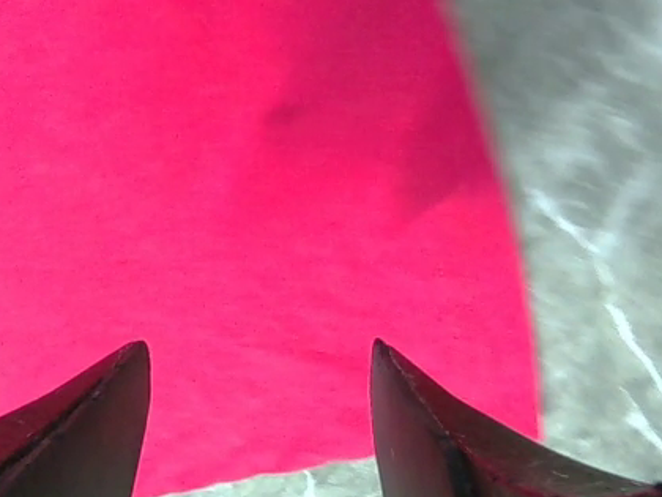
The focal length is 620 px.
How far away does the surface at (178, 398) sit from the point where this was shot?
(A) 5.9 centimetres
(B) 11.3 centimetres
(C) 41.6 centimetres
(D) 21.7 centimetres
(D) 21.7 centimetres

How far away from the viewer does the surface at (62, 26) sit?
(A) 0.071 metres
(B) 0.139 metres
(B) 0.139 metres

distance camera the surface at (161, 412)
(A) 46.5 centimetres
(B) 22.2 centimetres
(B) 22.2 centimetres

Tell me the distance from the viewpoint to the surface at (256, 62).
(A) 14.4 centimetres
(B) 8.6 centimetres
(A) 14.4 centimetres

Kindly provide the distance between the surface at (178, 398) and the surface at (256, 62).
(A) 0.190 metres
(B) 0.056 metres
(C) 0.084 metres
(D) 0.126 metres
(D) 0.126 metres

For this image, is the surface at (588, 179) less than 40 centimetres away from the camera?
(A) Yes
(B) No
(A) Yes

